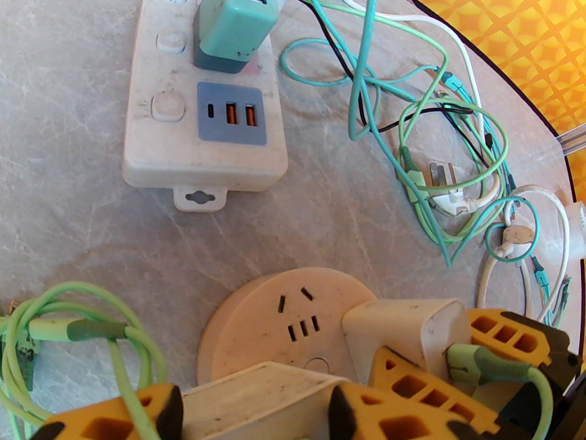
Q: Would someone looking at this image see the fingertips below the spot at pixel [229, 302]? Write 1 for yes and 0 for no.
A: 1
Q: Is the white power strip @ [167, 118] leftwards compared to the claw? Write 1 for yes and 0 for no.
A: 1
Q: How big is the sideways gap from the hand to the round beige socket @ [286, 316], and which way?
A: right 1.0in
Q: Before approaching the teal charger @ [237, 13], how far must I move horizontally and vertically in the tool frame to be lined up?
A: right 0.2in, then up 3.9in
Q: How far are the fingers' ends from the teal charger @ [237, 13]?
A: around 5.3in
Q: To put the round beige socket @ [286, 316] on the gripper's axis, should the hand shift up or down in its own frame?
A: down
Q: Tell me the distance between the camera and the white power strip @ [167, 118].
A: around 5.9in
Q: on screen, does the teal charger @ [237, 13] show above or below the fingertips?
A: above
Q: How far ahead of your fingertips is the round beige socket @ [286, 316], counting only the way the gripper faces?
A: around 2.1in
